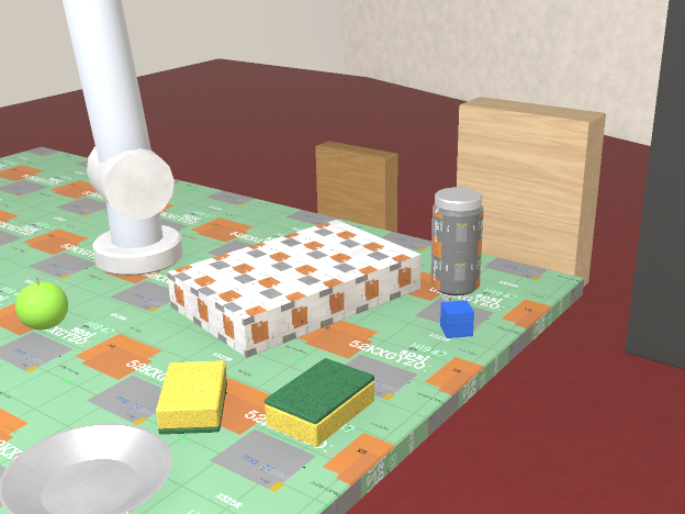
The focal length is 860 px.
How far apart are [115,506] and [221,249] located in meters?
0.640

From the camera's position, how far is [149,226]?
1.321 m

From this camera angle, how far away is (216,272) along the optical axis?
1178 millimetres

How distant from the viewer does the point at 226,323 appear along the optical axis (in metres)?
1.089

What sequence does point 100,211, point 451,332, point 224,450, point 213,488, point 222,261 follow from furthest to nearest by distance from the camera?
point 100,211 → point 222,261 → point 451,332 → point 224,450 → point 213,488

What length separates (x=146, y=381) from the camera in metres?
1.025

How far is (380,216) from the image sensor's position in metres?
2.949

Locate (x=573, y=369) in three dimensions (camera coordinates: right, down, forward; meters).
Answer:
(0.652, 0.317, 2.428)

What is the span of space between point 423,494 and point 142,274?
943 millimetres

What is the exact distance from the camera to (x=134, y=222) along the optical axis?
130.6 cm

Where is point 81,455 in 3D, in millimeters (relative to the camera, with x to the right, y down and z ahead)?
(-267, 203, 880)

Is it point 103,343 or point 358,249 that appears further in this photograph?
point 358,249

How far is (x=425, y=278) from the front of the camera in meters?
1.282

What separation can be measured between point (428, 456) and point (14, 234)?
1.100m

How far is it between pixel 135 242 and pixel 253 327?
1.135 feet

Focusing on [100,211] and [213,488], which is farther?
[100,211]

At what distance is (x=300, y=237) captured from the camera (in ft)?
4.238

